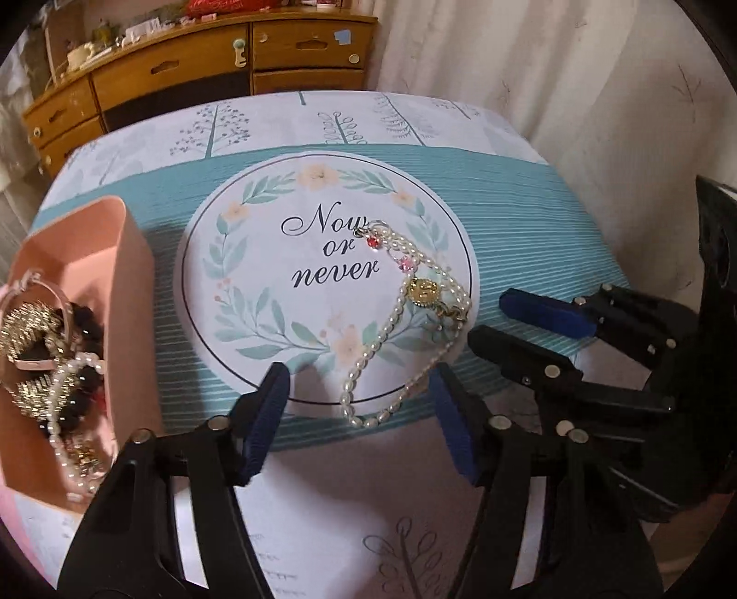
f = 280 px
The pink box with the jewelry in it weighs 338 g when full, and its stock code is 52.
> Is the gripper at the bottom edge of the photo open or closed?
The gripper is open, with its two blue-tipped jaws apart.
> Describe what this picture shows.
A beaded necklace lies on a printed table covering beside a pink box of jewelry, with black gripper jaws in front and a wooden piece of furniture with drawers behind.
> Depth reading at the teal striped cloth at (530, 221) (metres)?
around 0.242 meters
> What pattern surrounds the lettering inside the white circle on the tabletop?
A wreath of green leaves and peach flowers surrounds the lettering.
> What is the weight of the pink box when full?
338 g
